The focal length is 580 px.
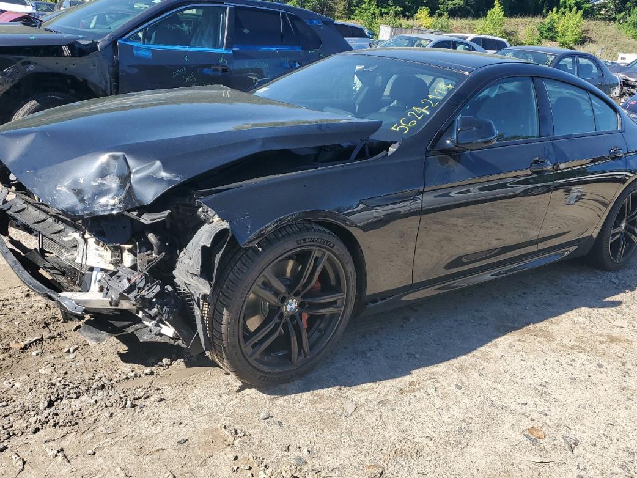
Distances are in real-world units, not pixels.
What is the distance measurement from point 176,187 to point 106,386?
1.04 metres

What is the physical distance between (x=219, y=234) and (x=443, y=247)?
4.92 ft

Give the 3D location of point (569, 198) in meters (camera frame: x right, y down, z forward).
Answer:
(1.84, -0.29, 4.22)

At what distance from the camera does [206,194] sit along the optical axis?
8.46ft

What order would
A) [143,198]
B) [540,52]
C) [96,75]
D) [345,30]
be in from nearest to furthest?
[143,198], [96,75], [540,52], [345,30]

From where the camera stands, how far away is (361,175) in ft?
10.1

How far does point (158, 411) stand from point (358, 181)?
1491 mm

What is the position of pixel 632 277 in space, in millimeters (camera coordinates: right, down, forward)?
(2766, 341, 5065)

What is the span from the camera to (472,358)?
353cm

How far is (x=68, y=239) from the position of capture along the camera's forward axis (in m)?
3.00

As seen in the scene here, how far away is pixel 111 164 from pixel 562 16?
2341 inches

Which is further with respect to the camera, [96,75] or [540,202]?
[96,75]

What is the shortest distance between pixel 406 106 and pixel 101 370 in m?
2.31

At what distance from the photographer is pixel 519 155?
3.82 meters

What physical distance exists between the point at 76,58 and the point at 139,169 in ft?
12.5

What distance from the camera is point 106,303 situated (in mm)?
2595

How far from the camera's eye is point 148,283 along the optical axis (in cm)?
259

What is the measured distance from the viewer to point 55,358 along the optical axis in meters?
3.08

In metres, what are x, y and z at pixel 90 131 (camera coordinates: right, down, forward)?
(-1.13, -0.54, 2.91)

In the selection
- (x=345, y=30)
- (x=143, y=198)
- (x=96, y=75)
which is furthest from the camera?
(x=345, y=30)

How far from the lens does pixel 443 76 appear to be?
147 inches

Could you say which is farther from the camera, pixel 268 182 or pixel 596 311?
pixel 596 311
